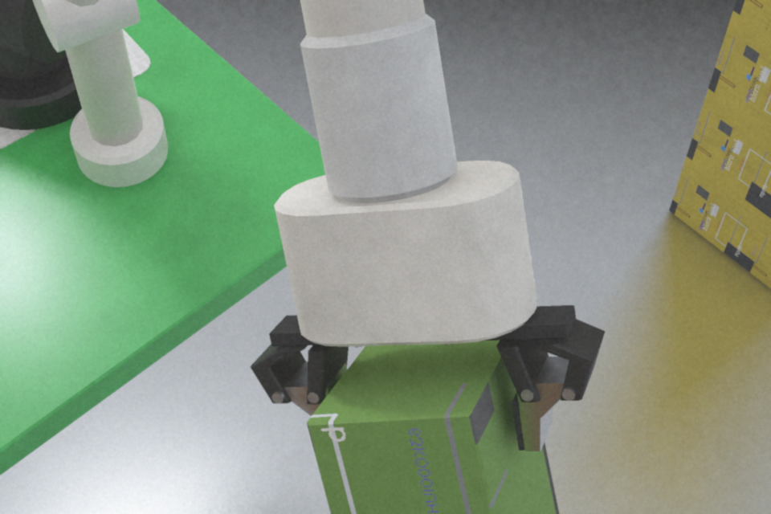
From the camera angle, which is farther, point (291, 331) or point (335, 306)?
point (291, 331)

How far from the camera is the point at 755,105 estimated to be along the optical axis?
1.805 m

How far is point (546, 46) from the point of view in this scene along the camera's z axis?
232.3cm

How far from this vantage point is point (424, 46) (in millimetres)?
422

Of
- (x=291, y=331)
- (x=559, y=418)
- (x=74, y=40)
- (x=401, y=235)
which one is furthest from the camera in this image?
(x=559, y=418)

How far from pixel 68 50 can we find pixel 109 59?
28mm

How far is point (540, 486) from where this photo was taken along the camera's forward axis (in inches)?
19.78

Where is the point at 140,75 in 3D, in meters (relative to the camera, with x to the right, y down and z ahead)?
(-0.202, -0.150, 1.044)

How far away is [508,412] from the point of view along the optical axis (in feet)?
1.550

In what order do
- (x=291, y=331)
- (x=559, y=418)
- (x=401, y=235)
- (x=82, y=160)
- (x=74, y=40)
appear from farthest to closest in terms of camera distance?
(x=559, y=418), (x=82, y=160), (x=74, y=40), (x=291, y=331), (x=401, y=235)

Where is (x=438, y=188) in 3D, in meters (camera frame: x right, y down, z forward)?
(0.019, -0.024, 0.438)

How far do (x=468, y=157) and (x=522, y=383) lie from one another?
1.742 metres

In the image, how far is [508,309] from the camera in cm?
43.8

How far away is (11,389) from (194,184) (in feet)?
0.697

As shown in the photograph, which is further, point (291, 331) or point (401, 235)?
point (291, 331)

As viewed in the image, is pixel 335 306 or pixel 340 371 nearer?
pixel 335 306

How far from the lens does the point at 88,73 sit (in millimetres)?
891

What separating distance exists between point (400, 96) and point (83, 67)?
52.0cm

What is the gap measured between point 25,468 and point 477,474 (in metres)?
1.523

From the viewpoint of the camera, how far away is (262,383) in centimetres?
48.5

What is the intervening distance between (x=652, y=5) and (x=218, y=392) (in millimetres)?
1124

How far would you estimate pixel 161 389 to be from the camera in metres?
1.913

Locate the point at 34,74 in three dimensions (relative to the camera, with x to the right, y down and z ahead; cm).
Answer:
(-27.5, -14.3, 99.1)
